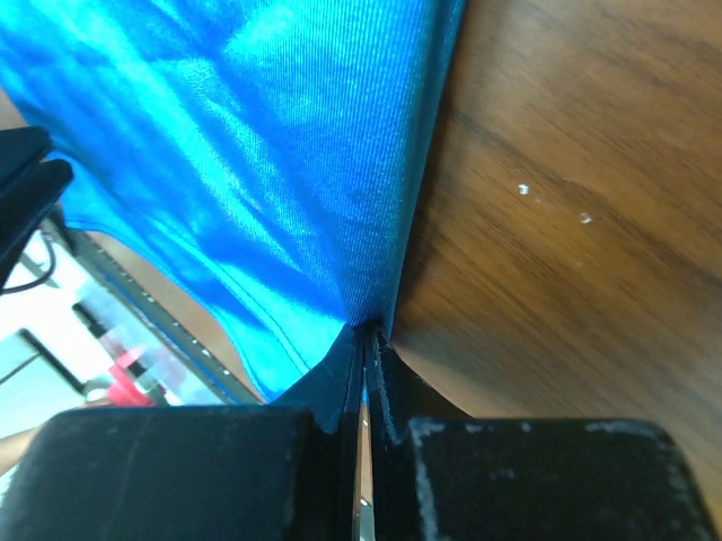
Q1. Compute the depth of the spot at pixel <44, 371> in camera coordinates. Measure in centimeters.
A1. 220.3 centimeters

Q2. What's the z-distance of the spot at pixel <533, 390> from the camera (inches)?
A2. 4.7 inches

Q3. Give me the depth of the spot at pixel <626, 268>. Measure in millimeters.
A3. 78 millimeters

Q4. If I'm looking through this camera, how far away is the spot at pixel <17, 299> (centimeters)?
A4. 218.0 centimeters

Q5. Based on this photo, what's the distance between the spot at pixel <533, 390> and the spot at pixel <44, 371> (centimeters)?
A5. 271.4 centimeters

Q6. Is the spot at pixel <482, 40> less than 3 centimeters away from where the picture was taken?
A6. no

